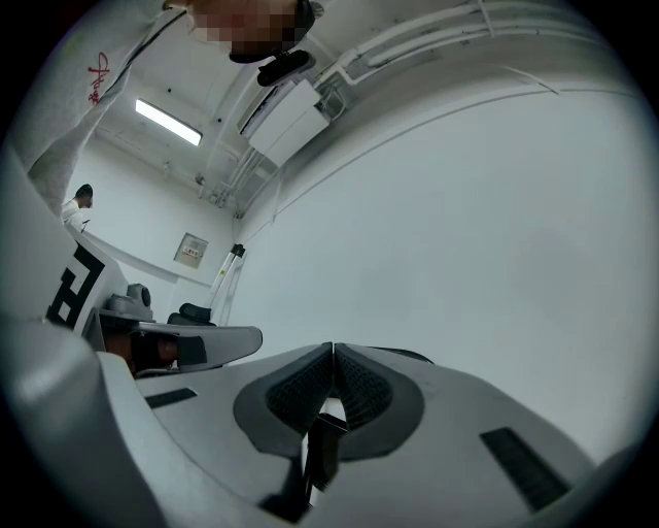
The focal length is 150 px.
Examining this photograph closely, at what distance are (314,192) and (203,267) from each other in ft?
8.142

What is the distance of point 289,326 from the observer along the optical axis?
777 mm

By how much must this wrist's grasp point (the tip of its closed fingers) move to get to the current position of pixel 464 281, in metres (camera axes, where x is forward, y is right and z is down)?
(0.258, 0.379, -0.009)

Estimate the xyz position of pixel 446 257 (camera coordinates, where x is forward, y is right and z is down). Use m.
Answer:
(0.424, 0.351, -0.025)

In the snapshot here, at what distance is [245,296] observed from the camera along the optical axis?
1.374 m

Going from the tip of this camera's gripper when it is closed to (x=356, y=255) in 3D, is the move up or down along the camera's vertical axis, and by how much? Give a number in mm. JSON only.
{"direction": "up", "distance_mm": 97}

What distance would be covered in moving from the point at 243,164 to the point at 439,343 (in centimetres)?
287.4

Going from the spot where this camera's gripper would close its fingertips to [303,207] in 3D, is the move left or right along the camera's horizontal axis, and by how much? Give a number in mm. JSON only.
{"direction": "left", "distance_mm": 237}

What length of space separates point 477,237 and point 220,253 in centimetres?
335.1

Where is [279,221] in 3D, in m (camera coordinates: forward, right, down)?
(1.449, -0.528, -0.432)

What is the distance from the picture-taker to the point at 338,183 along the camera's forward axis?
3.299 ft

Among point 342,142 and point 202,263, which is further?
point 202,263

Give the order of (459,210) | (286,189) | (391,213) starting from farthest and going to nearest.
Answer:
1. (286,189)
2. (391,213)
3. (459,210)

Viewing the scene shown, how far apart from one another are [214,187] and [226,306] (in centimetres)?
218.0

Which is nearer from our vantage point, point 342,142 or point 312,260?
point 312,260

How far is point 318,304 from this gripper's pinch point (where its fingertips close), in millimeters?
609

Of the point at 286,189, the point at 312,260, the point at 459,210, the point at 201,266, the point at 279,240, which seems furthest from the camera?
the point at 201,266

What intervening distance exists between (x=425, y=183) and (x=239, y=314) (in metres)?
1.725

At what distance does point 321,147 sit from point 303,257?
150.0 cm

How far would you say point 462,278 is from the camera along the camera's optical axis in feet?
1.216

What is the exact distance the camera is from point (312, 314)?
0.703 metres

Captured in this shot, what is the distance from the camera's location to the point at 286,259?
1.063 m

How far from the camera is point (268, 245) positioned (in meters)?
1.406

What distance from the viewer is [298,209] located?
1.251 m

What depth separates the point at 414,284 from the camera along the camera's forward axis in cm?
46.3

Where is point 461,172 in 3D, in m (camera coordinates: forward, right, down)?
(0.456, 0.505, -0.365)

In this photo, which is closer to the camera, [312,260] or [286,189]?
[312,260]
